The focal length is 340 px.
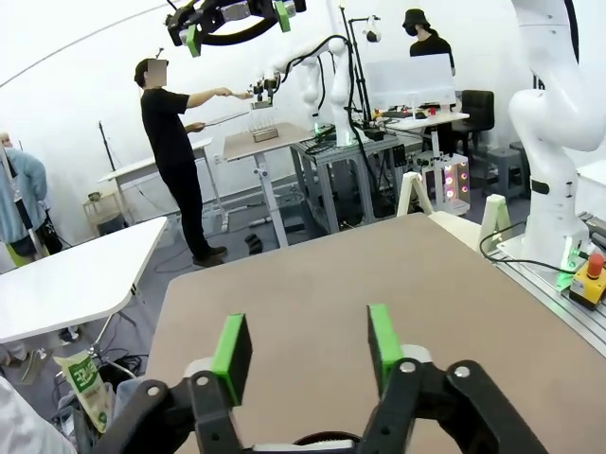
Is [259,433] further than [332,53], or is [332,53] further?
[332,53]

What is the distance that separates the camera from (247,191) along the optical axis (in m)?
4.142

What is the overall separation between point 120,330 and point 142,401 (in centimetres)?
254.9

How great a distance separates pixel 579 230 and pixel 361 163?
181.8cm

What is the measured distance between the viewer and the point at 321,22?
349.2 centimetres

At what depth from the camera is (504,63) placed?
2.803 m

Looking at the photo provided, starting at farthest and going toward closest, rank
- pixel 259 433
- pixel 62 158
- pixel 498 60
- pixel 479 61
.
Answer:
pixel 62 158, pixel 479 61, pixel 498 60, pixel 259 433

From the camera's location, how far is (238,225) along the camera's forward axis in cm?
354.6

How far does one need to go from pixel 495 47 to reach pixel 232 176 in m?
3.342

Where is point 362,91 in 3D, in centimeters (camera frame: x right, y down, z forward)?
(45.9, -118.0, 265.1)

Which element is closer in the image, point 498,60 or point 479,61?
point 498,60

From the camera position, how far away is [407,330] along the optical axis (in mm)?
454

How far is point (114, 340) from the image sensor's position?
2078mm

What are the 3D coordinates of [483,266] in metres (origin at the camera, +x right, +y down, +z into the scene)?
(0.307, 0.057, 0.541)

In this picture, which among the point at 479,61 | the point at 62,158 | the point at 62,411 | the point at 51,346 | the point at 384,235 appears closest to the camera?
the point at 384,235

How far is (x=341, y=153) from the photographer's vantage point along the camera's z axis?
2.317 metres

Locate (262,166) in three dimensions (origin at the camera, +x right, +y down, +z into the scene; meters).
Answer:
(-0.305, -0.463, 2.335)

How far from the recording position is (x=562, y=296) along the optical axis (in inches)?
23.00

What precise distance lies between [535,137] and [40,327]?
122.1 centimetres

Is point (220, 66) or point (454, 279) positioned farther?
point (220, 66)

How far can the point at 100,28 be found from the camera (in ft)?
9.763

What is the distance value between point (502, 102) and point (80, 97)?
15.736ft

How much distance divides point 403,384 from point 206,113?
13.208 feet
